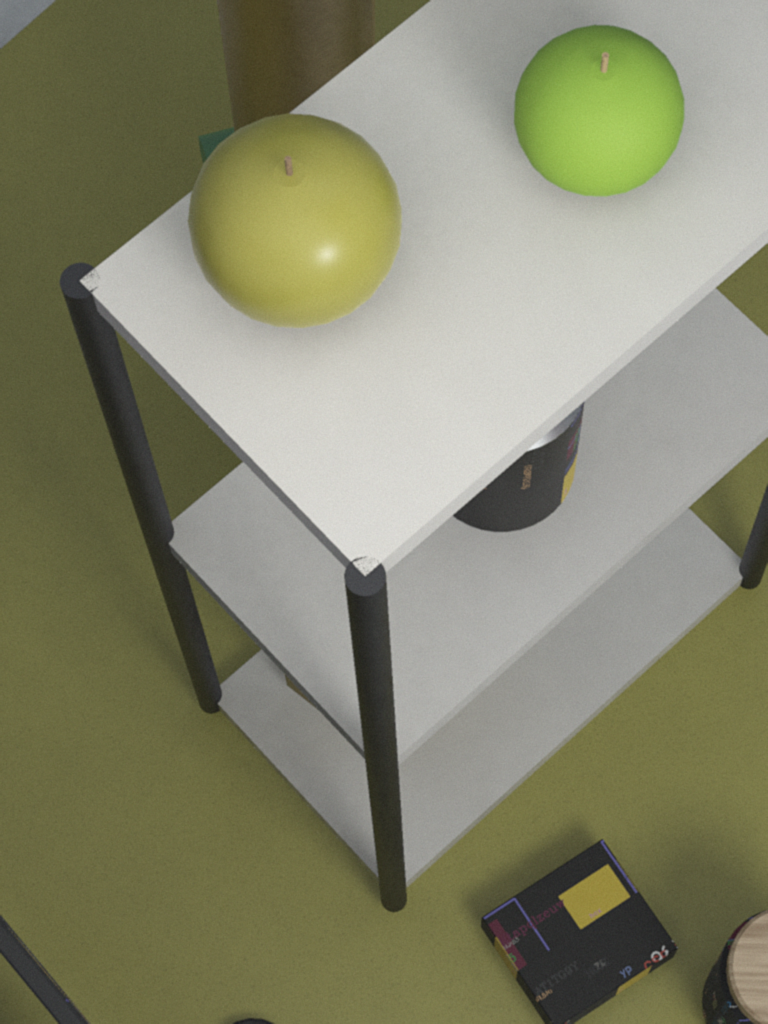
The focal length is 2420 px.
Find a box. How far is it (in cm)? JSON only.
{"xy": [578, 936], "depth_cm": 137.6}
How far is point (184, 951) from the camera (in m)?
1.408
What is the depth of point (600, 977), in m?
1.367
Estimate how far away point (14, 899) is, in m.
1.421
